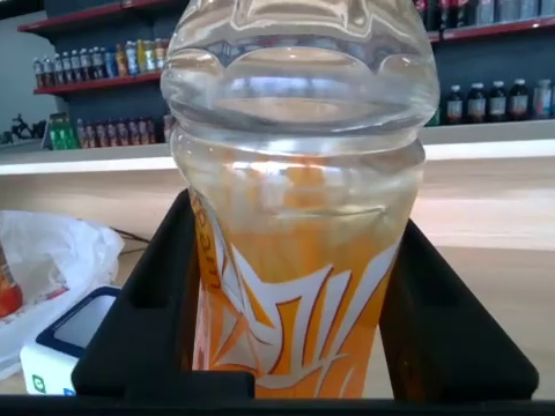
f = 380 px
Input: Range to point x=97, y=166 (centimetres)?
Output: approx. 61.3 centimetres
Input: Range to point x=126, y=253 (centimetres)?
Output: approx. 67.3 centimetres
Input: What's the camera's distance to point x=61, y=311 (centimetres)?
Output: approx. 44.0 centimetres
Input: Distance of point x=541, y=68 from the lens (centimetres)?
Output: approx. 164.6 centimetres
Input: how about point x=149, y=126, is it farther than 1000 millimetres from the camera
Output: yes
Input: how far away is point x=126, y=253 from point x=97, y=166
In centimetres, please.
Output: approx. 16.3 centimetres
